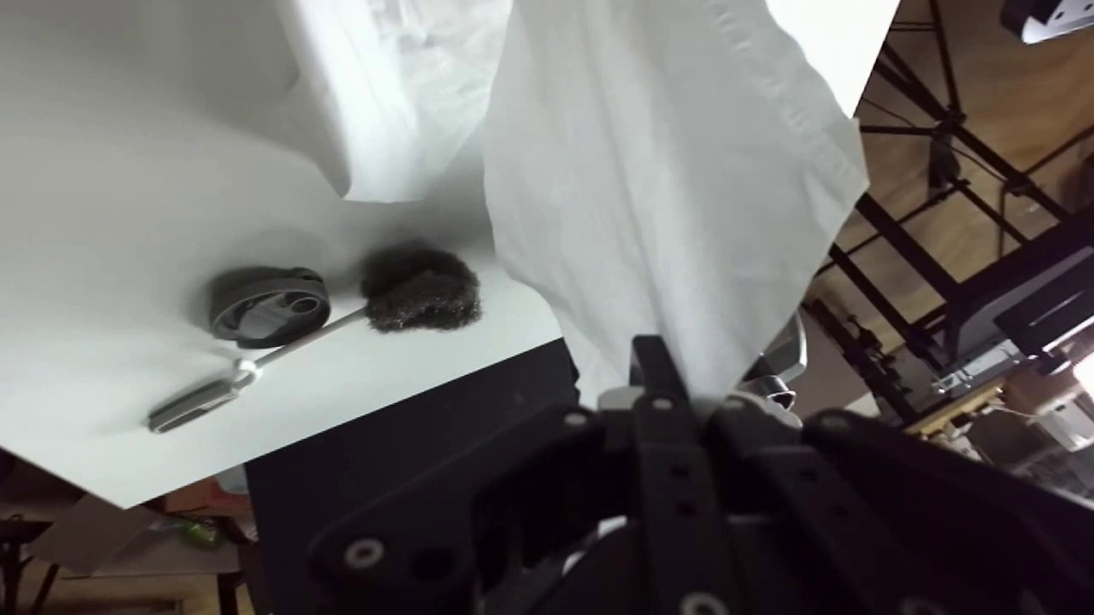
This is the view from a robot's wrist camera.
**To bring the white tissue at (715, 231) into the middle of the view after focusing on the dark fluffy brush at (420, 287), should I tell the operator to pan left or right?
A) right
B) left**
A) right

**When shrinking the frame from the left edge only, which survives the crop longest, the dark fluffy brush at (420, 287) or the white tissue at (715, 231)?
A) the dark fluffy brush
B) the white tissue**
B) the white tissue

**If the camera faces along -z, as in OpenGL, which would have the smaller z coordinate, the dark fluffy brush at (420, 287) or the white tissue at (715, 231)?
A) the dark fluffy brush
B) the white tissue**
A) the dark fluffy brush

